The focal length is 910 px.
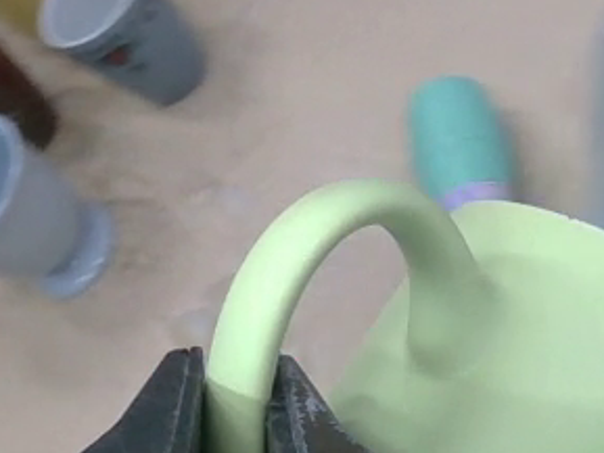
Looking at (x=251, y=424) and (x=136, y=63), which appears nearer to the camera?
(x=251, y=424)

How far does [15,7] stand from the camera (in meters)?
0.587

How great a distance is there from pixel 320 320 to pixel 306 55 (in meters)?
0.166

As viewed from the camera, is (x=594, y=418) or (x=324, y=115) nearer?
(x=594, y=418)

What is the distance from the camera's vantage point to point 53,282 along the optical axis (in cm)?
53.7

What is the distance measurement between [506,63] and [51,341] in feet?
1.004

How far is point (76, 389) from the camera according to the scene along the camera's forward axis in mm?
517

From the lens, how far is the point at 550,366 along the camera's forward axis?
12.6 centimetres

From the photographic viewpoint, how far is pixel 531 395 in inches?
4.94

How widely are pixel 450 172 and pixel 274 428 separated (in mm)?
313

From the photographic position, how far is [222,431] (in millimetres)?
119

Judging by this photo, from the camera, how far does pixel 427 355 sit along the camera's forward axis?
5.36 inches

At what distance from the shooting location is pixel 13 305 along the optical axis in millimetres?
567

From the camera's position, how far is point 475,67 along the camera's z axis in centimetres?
47.9

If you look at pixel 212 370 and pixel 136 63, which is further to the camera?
pixel 136 63

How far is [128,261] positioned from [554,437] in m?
0.436

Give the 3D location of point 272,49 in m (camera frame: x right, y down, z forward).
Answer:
(-0.019, -0.106, 0.550)

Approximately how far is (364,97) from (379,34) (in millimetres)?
40

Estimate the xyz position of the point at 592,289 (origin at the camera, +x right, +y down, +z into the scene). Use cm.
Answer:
(4.0, 0.9, 13.0)

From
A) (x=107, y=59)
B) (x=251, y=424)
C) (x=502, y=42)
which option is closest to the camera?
(x=251, y=424)

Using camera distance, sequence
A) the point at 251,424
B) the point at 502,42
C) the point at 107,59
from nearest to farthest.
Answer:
the point at 251,424
the point at 502,42
the point at 107,59

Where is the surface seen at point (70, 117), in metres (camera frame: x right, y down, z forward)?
(-0.159, -0.074, 0.613)

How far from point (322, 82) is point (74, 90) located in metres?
0.197
